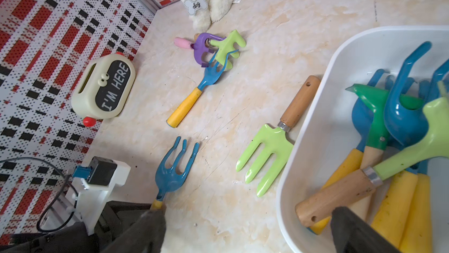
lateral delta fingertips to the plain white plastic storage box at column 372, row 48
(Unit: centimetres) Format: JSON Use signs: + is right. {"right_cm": 15.3}
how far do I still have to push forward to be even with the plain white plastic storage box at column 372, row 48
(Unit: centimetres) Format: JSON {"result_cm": 17.4}
